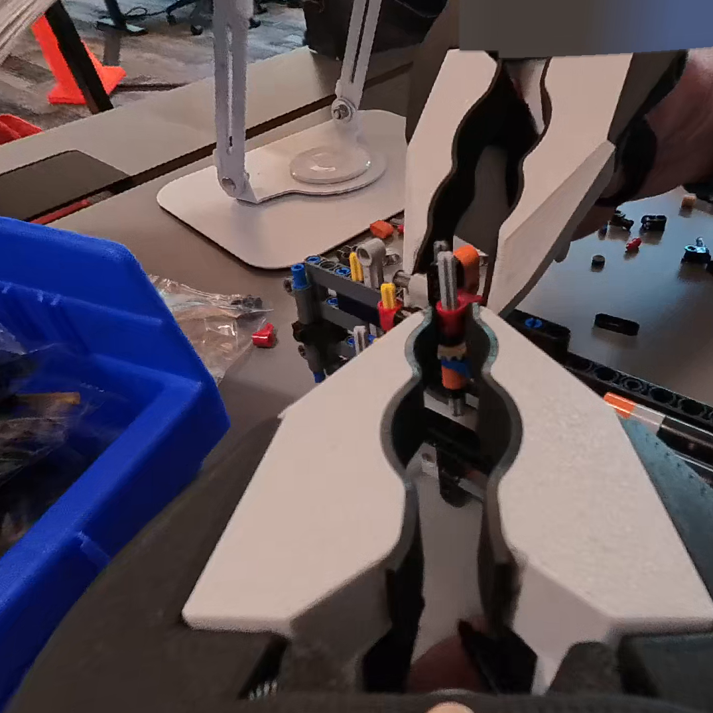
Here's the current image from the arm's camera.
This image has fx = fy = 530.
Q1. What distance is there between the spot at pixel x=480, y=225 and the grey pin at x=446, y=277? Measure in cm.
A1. 7.3cm

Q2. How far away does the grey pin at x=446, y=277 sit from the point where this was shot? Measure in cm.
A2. 13.8cm

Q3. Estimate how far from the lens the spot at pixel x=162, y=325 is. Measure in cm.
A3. 19.4cm

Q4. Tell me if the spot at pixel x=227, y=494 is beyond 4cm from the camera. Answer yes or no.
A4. Yes

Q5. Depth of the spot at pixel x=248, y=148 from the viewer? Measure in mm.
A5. 491mm

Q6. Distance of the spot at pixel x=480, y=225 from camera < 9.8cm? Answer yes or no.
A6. No

